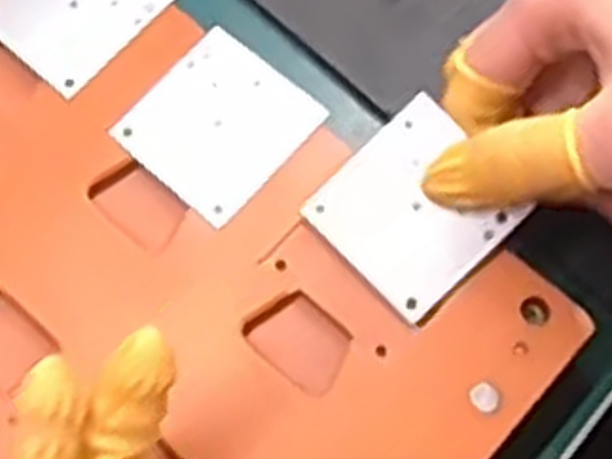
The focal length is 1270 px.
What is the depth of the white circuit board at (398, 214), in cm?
35.1
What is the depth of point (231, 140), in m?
0.369
